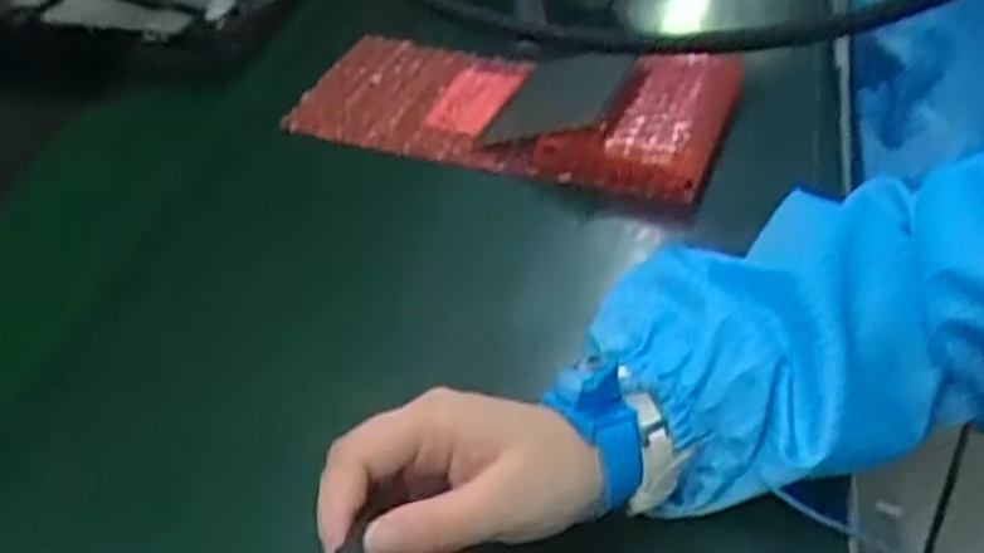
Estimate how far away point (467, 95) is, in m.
0.607
